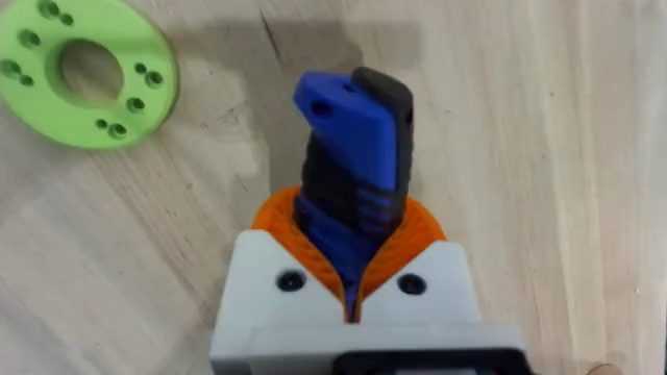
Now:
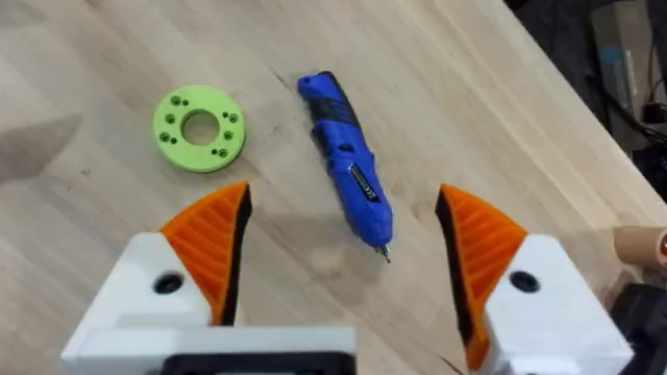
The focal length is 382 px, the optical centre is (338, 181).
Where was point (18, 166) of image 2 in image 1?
out of view
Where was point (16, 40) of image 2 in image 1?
out of view
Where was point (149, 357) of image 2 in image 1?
on the gripper
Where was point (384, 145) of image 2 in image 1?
hidden
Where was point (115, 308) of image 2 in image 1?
on the gripper
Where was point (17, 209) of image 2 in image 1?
out of view
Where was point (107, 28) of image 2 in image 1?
out of view
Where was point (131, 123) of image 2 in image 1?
out of view
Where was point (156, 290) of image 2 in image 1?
on the gripper
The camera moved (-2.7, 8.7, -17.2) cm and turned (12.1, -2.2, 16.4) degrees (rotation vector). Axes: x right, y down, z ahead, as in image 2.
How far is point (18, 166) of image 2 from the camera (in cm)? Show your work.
Match in image 1: out of view, so can't triangulate
Depth ≈ 35.6 cm
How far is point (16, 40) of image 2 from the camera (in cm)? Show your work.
Match in image 1: out of view, so can't triangulate
Depth ≈ 34.7 cm
